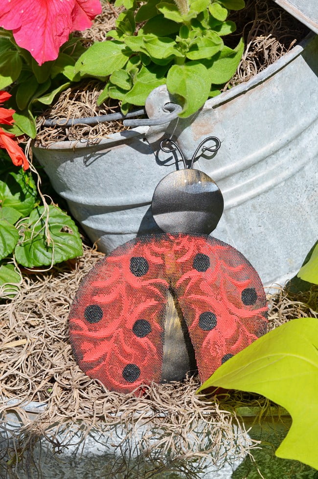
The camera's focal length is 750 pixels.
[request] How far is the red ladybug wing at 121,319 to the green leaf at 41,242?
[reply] 164 mm
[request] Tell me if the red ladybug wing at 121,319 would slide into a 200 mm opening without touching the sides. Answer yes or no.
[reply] Yes
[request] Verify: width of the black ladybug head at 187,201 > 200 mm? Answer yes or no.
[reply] No
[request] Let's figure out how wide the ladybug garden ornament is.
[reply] 165 mm
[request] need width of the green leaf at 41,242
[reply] 64 mm
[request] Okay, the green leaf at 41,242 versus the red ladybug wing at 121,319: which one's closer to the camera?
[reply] The red ladybug wing
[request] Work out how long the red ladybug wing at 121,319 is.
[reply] 143 mm
